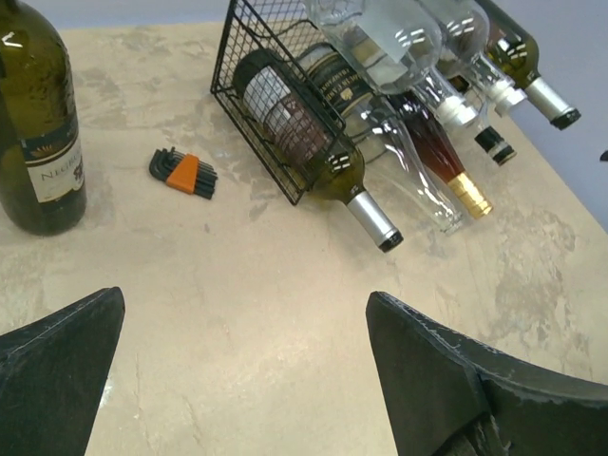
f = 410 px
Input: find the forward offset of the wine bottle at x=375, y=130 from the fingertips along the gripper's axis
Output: 35.2 centimeters
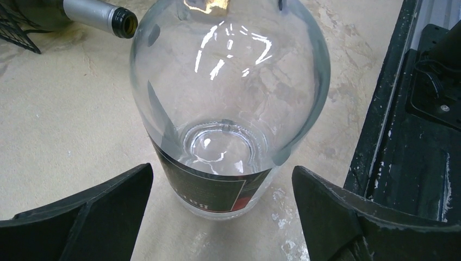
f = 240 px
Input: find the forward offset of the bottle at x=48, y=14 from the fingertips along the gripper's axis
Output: 17.3 centimeters
